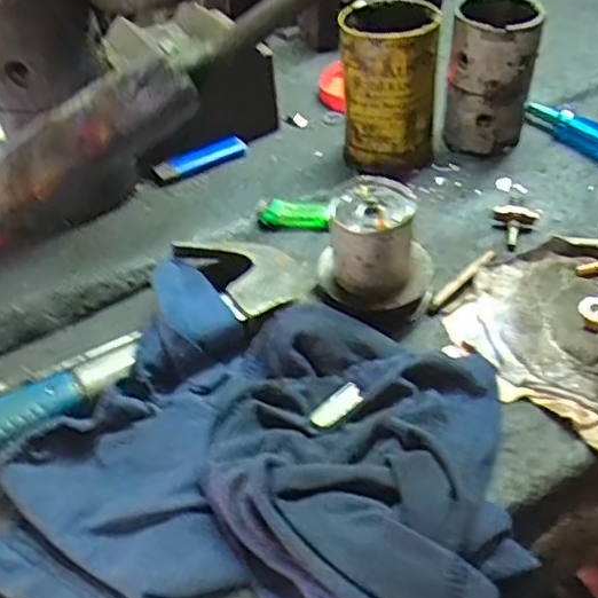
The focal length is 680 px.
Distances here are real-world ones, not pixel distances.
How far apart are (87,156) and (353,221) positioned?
213mm

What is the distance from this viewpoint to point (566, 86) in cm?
64.2

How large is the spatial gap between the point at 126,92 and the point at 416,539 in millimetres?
223

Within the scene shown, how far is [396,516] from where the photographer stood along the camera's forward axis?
12.14 inches

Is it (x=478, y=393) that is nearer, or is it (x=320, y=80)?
(x=478, y=393)

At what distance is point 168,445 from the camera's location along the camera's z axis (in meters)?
0.372

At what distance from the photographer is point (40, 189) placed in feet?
0.692

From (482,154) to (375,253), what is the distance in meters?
0.216

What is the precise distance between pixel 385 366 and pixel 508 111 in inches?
10.82

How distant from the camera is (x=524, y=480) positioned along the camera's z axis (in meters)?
0.342

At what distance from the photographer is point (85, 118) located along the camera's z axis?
0.208 metres

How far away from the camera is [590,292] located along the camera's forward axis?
426 mm

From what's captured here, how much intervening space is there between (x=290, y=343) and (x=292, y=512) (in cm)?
11.1

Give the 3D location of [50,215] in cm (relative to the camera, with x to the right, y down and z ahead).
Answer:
(-19.5, -6.5, 53.7)

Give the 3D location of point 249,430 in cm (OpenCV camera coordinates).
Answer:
(-2.7, 7.0, 36.4)

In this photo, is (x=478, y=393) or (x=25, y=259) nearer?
(x=478, y=393)

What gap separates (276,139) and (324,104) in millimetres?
78

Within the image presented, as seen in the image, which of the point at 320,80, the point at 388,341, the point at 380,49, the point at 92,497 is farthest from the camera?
the point at 320,80

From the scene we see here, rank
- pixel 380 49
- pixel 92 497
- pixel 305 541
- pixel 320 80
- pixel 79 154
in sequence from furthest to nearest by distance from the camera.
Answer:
1. pixel 320 80
2. pixel 380 49
3. pixel 92 497
4. pixel 305 541
5. pixel 79 154

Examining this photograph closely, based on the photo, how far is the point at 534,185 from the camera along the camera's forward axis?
53.0cm

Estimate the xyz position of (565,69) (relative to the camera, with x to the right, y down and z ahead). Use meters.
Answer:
(0.254, -0.219, 0.639)

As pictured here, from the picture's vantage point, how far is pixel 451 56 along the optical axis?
1.719 feet

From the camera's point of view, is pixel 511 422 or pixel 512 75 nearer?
pixel 511 422
